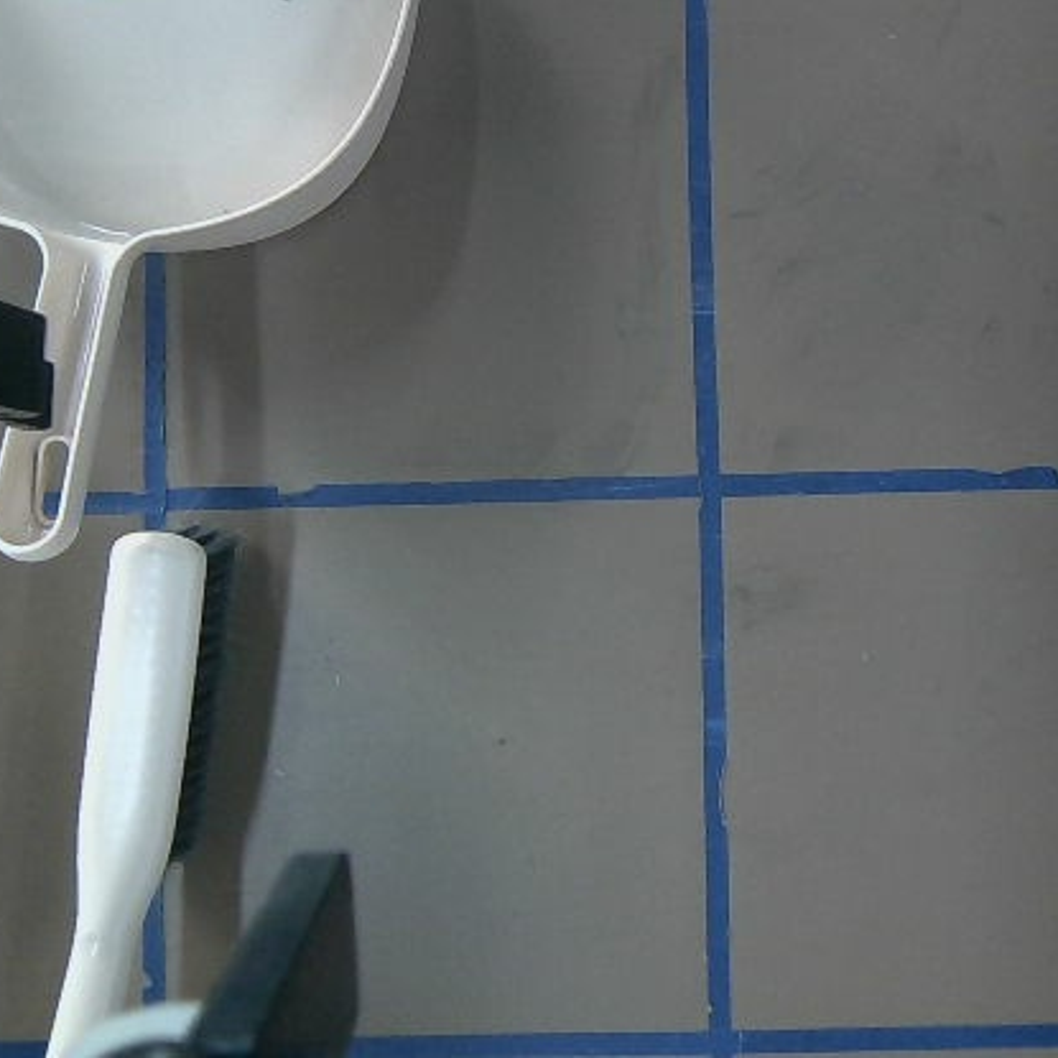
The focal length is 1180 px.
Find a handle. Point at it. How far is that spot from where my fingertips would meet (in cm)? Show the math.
Where the fingertips would meet: pixel (709, 881), depth ~ 16.0 cm
Handle: pixel (80, 294), depth ~ 46.0 cm
Ahead = object depth - fingertip depth = 46.0 - 16.0 = 30.0 cm
Right of the fingertips ~ -22.5 cm
Down from the fingertips ~ -11.6 cm
Straight-line distance = sqrt(ahead**2 + right**2 + down**2) = sqrt(30.0**2 + (-22.5)**2 + (-11.6)**2) = 39.3 cm
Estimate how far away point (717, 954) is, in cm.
50.6
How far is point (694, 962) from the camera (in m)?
0.506
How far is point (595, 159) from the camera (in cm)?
52.4
